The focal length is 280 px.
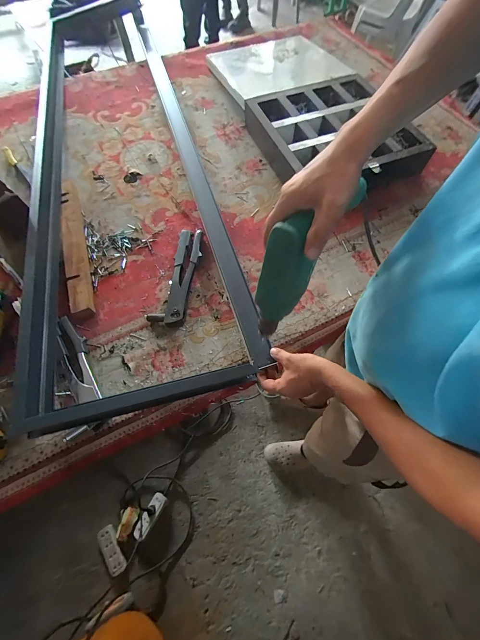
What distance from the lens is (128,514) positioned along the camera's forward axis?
3.392 feet

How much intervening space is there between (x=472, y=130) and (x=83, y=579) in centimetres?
192.6

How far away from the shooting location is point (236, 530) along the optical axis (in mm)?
1051

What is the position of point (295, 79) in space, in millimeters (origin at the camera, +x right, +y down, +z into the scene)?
(207, -895, 1032)

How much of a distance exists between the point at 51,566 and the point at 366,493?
116.8cm

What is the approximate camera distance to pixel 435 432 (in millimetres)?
284

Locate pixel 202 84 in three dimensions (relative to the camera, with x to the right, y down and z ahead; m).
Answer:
(-0.129, -0.816, 0.962)

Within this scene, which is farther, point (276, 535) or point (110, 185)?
point (276, 535)

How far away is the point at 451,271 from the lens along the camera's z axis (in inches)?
9.98

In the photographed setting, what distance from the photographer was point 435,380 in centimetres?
26.6

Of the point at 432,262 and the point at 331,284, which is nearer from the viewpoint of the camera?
the point at 432,262

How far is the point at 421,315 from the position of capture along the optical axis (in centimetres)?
28.4

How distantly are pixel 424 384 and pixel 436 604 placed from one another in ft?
4.090

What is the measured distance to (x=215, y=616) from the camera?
0.932 metres

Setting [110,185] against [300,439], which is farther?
[300,439]

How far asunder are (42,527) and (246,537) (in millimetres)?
730

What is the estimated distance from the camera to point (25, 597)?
0.896 m

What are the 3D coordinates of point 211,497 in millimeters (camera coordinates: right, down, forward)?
(-114, 703, 1099)

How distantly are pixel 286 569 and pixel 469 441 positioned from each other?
1.083 m

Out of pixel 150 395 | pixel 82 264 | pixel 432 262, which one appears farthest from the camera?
pixel 82 264

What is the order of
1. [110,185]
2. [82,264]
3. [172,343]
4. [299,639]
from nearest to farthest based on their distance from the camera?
[172,343]
[82,264]
[110,185]
[299,639]

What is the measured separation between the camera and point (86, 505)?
1025mm

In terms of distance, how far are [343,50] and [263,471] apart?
167.6 cm
